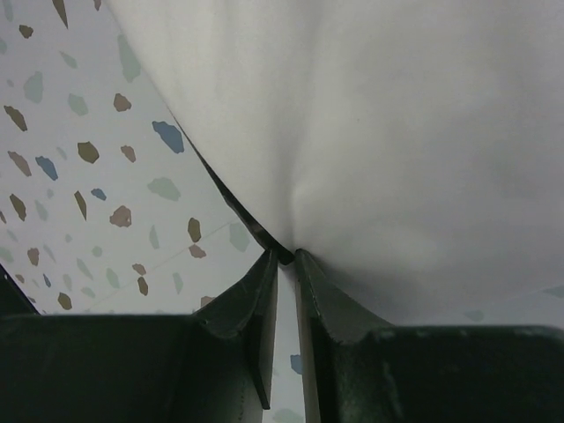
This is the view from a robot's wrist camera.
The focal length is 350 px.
[request] In a straight line, how far is the white cloth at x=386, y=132 from the fingertips?
[reply] 6.7 cm.
